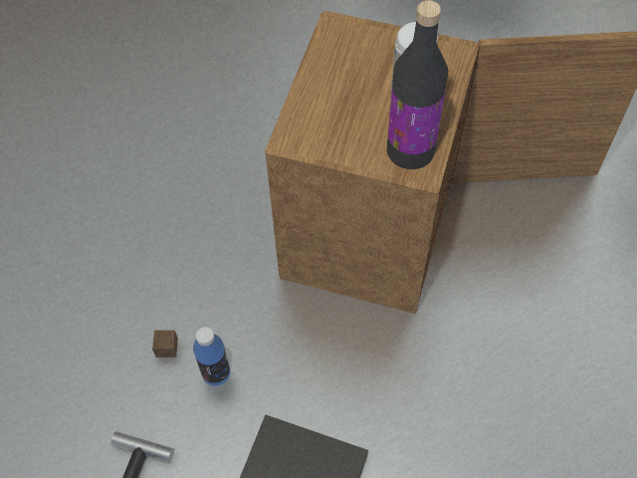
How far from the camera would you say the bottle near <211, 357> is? 1.51 metres
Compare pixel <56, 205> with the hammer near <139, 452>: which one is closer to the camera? The hammer near <139, 452>
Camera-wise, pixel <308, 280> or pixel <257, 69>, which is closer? Pixel <308, 280>
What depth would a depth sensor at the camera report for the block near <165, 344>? 1.61 metres
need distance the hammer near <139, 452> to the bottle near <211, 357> 0.21 metres
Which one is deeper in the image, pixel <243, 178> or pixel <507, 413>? Pixel <243, 178>
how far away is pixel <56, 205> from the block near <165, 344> 0.43 metres
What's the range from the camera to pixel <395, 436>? 1.56 metres
